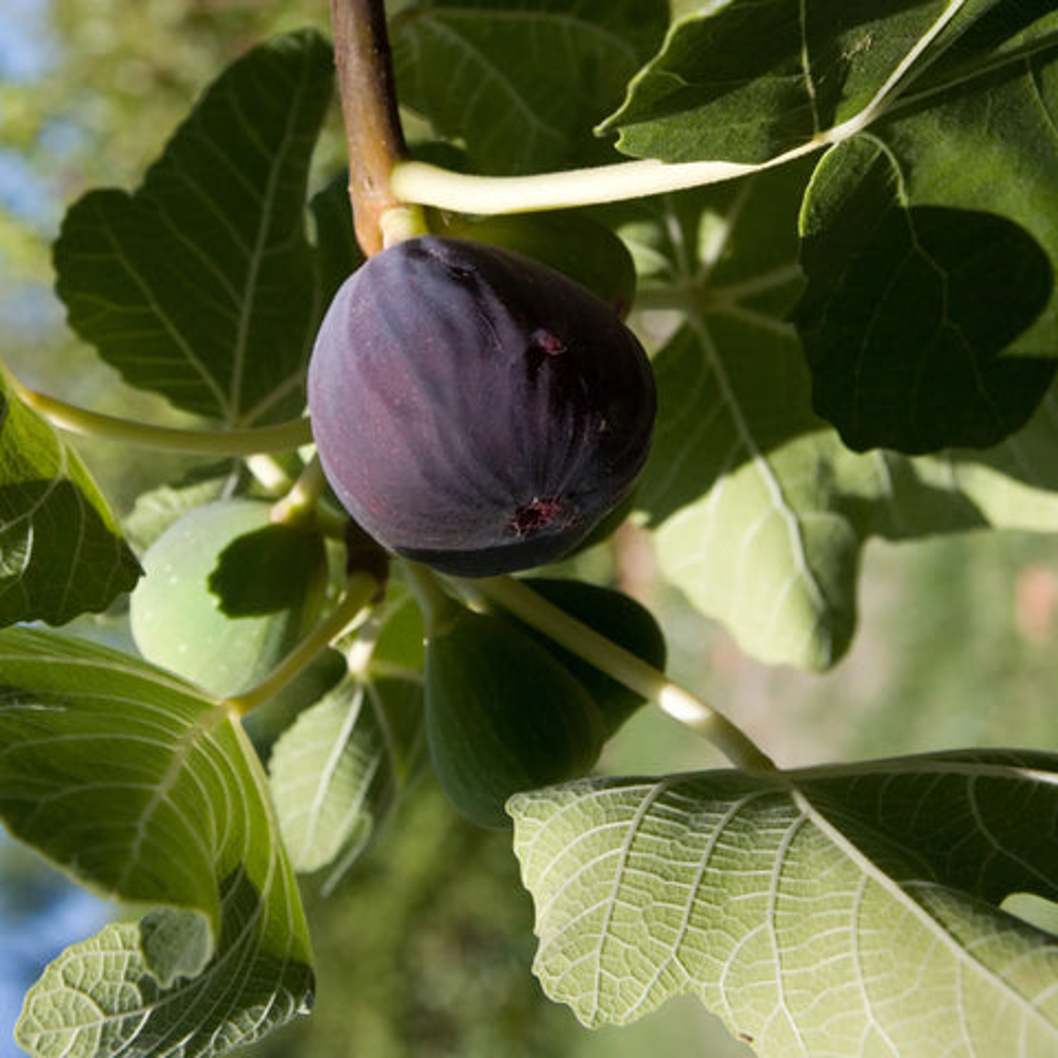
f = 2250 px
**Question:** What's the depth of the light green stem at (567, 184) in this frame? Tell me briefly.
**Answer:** Maybe 0.321 m.

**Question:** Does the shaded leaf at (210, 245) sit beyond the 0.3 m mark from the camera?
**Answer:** Yes.

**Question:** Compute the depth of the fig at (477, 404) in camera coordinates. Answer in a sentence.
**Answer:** Its depth is about 0.301 m.

